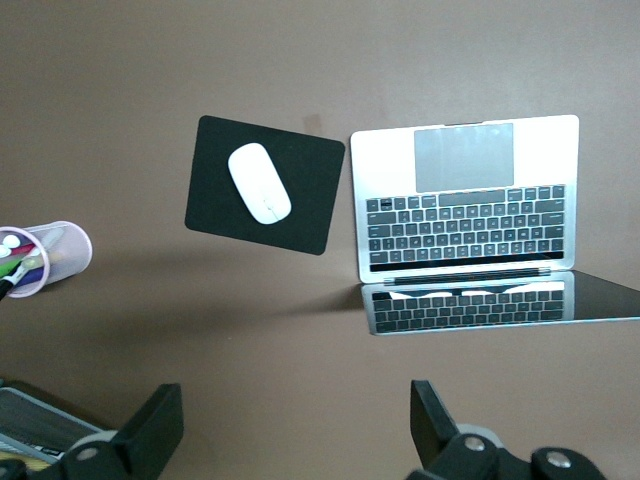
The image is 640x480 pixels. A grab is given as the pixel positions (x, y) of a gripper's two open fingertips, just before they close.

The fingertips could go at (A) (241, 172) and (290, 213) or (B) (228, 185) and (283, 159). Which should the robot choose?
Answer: B

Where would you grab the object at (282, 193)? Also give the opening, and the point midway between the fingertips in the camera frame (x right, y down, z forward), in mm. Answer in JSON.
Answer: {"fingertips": [[236, 196], [285, 172]], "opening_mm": 76, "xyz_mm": [-86, -83, 536]}

